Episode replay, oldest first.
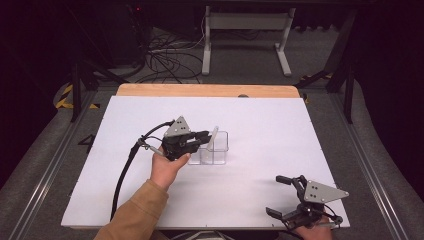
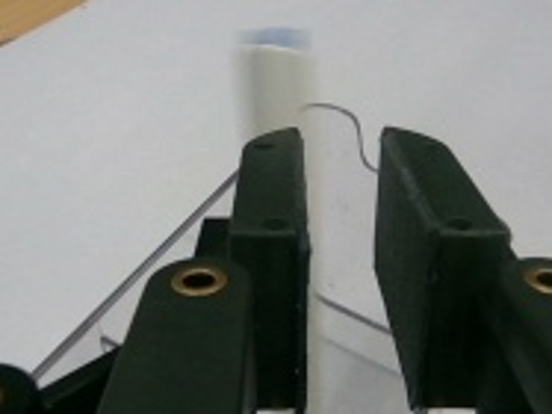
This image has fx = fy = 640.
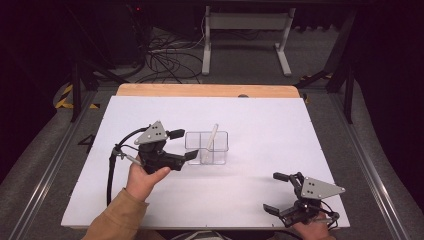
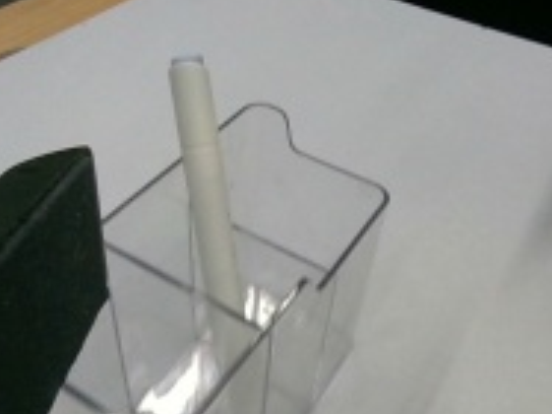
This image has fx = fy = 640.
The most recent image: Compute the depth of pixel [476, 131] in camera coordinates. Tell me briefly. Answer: Looking through the camera, pixel [476, 131] is about 0.42 metres away.
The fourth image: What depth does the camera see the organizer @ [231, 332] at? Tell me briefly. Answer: The camera sees the organizer @ [231, 332] at a depth of 0.17 metres.
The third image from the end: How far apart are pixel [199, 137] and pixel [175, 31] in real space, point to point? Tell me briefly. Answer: Going straight from pixel [199, 137] to pixel [175, 31] covers 0.11 metres.
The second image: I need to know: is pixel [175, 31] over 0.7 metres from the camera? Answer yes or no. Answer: No.
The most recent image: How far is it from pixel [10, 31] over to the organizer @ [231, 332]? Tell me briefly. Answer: As the crow flies, pixel [10, 31] to the organizer @ [231, 332] is 0.43 metres.
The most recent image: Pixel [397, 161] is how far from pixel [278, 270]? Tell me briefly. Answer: The real-world distance between pixel [278, 270] and pixel [397, 161] is approximately 0.16 metres.
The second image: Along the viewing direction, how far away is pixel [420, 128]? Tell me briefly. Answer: Seen from the camera, pixel [420, 128] lies at a depth of 0.34 metres.
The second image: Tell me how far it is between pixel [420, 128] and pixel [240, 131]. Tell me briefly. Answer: In the real scene, pixel [420, 128] and pixel [240, 131] are separated by 0.09 metres, point to point.
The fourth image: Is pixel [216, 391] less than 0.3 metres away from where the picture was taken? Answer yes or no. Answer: Yes.
